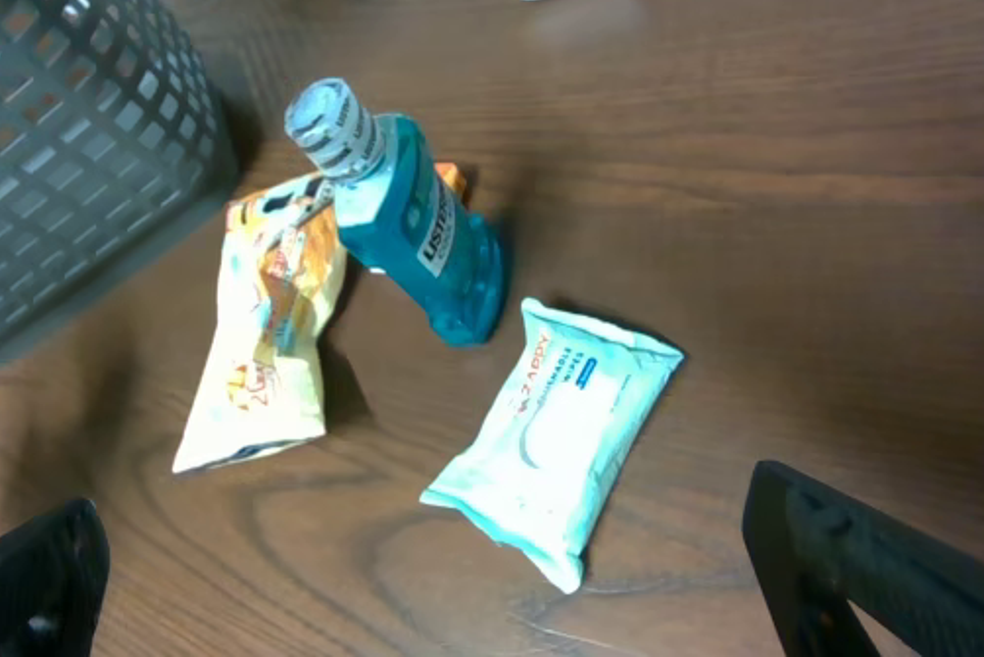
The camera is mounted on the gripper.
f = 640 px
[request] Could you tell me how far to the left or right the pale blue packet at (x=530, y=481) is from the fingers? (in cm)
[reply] right: 5.8 centimeters
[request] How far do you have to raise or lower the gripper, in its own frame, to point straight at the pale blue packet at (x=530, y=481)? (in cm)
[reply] down: 12.8 centimeters
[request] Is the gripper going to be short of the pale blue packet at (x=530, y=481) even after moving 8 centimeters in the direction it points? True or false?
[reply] true
